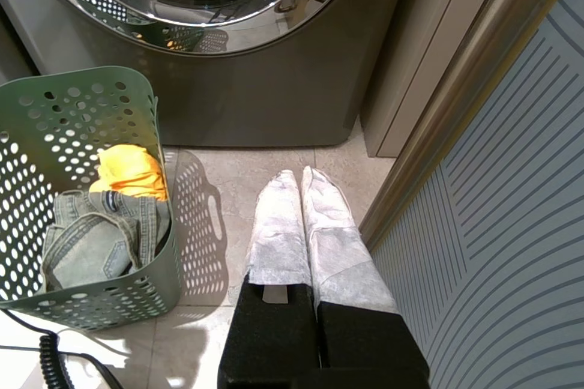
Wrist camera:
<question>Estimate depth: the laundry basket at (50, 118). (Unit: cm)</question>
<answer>It's 69.5 centimeters away.</answer>
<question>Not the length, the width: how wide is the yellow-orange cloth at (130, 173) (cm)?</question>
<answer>Maybe 12.4 centimeters.</answer>
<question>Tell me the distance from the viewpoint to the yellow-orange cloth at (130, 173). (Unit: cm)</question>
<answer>75.1 centimeters, roughly.</answer>
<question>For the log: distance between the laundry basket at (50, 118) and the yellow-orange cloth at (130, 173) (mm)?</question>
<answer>They're about 169 millimeters apart.</answer>
